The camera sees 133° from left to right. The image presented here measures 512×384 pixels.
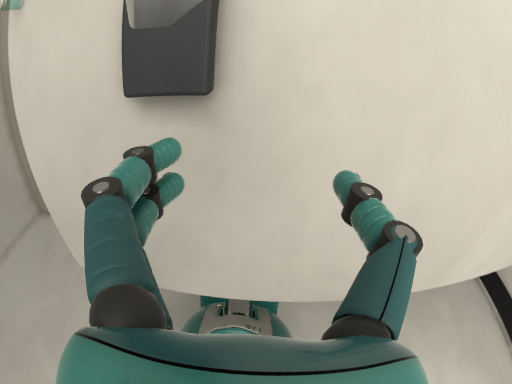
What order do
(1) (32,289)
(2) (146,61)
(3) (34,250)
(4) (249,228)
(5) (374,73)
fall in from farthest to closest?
(3) (34,250), (1) (32,289), (4) (249,228), (5) (374,73), (2) (146,61)

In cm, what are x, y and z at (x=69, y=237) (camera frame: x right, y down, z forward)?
(-43.3, 10.6, 37.8)

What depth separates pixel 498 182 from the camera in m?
0.26

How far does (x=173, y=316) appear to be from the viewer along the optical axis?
94.2 cm

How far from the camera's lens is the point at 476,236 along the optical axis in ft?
1.15

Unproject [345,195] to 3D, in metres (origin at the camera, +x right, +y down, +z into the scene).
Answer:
(0.048, 0.002, 0.112)

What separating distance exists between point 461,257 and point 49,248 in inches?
86.78

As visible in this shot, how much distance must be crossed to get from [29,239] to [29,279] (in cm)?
45.4

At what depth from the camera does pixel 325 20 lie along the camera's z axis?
0.17m

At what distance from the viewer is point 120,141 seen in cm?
25.4

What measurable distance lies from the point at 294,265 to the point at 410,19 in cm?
41.6

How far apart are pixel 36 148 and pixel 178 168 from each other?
30.1 cm

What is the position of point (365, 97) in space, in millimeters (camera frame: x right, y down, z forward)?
(126, -109, 217)

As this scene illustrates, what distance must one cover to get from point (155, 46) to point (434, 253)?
612 millimetres

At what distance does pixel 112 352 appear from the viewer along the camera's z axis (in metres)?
0.02

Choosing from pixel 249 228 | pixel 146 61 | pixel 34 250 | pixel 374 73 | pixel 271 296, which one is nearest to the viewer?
pixel 146 61

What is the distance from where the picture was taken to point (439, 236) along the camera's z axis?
343 mm

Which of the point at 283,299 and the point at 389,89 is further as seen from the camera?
the point at 283,299

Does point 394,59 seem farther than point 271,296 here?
No

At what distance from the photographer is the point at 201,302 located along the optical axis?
28.95 inches

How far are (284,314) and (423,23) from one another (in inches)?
47.38

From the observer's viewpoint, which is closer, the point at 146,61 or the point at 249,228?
the point at 146,61

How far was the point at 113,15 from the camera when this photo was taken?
16.1cm
